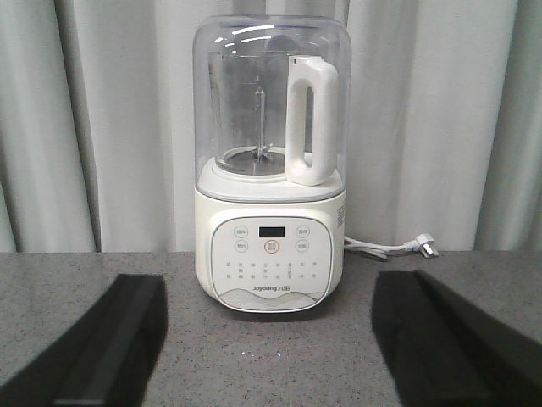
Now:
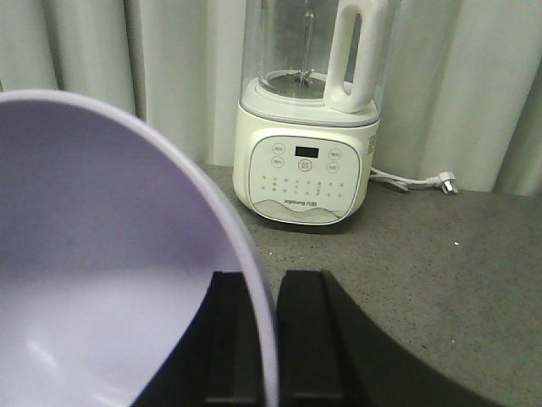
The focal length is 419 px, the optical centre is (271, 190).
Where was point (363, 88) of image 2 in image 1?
[324, 159]
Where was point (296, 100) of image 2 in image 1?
[256, 177]
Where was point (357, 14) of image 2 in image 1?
[308, 88]
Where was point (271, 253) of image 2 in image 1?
[244, 353]
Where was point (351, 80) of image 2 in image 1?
[311, 152]
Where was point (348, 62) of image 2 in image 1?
[305, 134]
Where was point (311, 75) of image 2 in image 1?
[269, 149]
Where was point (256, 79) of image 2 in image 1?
[212, 159]
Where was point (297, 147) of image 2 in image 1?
[261, 228]
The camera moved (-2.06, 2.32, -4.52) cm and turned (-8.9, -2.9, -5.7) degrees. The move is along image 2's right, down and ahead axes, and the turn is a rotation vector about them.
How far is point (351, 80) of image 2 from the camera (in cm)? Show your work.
Same point in image 1: (311, 152)
Lens distortion: small
Without the rotation = (311, 152) rotated by (8.9, 2.9, 5.7) degrees = (341, 90)
Disparity in x = 341 − 351 = -10 px
Pixels from centre = 341 − 271 = 70 px
Depth = (focal length × move right − pixels from centre × move ahead) / disparity = (419 × (-2.06) − 70 × (-4.52)) / (-10) = (-863.14 − (-316.4)) / (-10) = -546.74 / (-10) = 54.7 cm
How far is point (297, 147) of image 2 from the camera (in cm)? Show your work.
Same point in image 1: (261, 228)
Lens distortion: small
Without the rotation = (261, 228) rotated by (8.9, 2.9, 5.7) degrees = (282, 163)
Disparity in y = 163 − 147 = 16 px
Pixels from centre = 163 − 190 = -27 px
Depth = (focal length × move down − pixels from centre × move ahead) / disparity = (419 × 2.32 − (-27) × (-4.52)) / 16 = (972.08 − 122.04) / 16 = 850.04 / 16 = 53.1 cm
